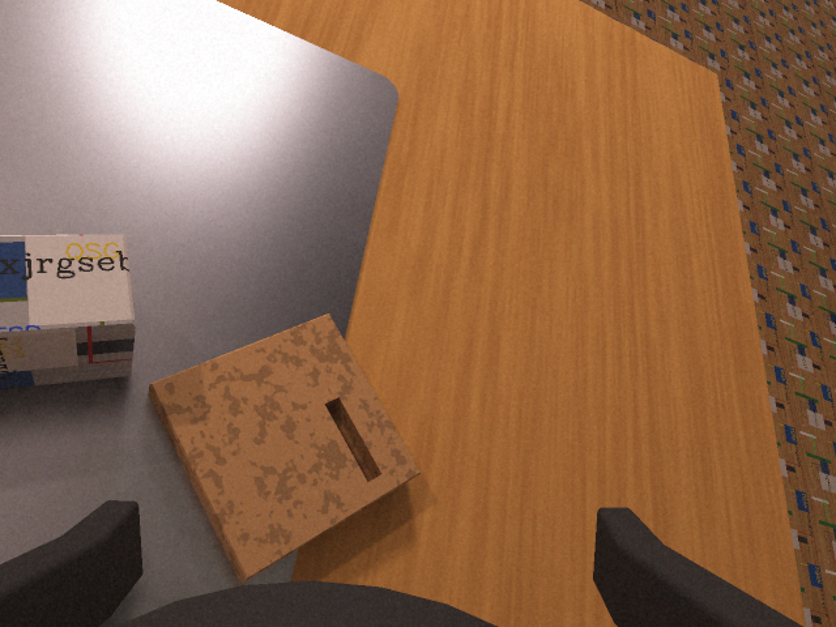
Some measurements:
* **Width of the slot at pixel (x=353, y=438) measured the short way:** 0.5 cm
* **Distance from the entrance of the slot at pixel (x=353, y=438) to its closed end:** 0.8 cm
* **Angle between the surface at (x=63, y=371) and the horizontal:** 90 degrees
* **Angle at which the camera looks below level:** 54 degrees
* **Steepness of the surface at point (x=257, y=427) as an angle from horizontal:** 0 degrees
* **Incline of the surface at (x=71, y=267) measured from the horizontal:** 0 degrees
